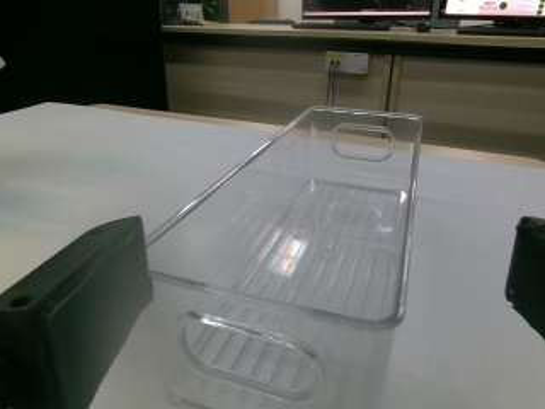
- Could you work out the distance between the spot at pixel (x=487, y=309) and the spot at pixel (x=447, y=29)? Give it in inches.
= 64.4
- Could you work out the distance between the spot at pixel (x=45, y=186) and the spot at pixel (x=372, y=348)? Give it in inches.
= 14.3
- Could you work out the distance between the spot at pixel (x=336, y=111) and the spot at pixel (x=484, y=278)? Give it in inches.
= 7.2
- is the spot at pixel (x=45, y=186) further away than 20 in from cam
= No
